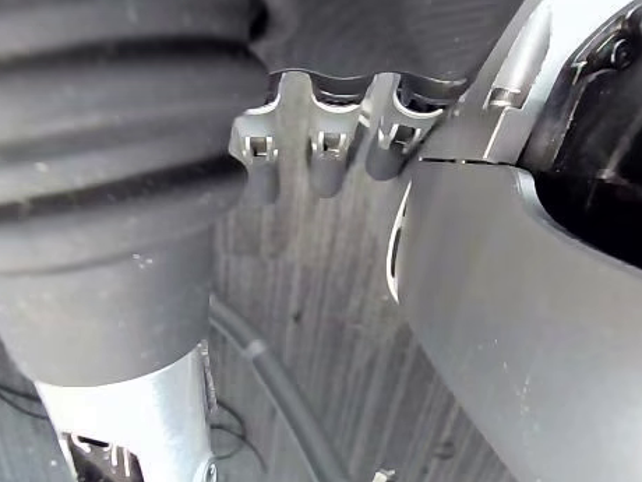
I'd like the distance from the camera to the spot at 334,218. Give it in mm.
About 626 millimeters.
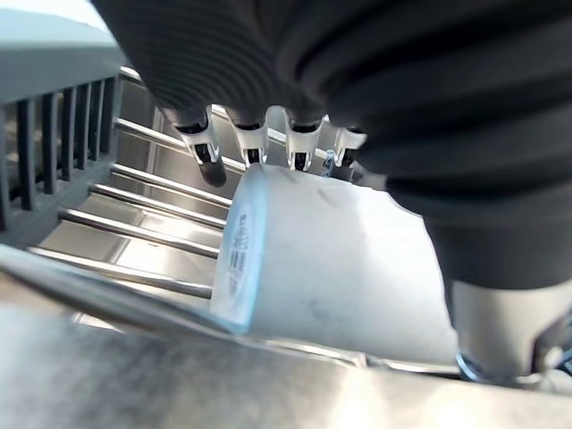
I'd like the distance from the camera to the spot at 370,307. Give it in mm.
About 98 millimeters.
